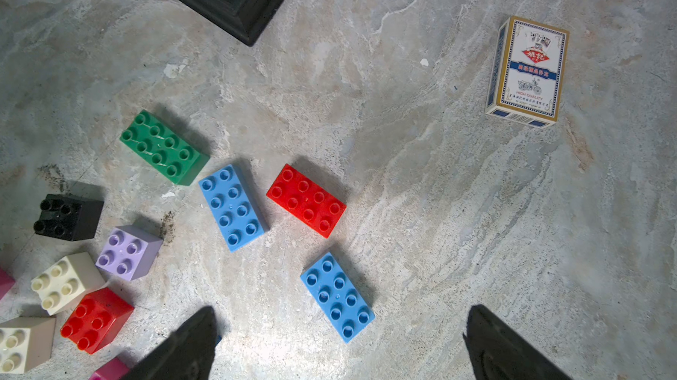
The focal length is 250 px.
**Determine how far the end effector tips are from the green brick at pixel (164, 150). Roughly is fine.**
20cm

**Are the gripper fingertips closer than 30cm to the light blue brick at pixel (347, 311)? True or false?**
true

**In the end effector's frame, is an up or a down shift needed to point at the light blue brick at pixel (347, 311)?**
down

